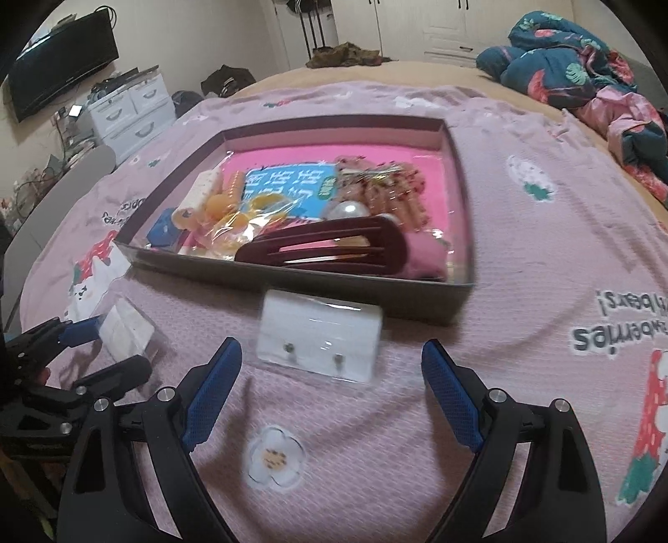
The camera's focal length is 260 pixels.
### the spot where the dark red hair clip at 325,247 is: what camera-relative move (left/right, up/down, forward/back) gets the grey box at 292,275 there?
Right by 0.7 inches; up by 0.6 inches; forward by 0.7 inches

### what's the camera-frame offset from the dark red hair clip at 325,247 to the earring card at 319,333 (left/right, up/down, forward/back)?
Left by 0.1 inches; down by 1.8 inches; back by 0.7 inches

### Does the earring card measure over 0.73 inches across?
Yep

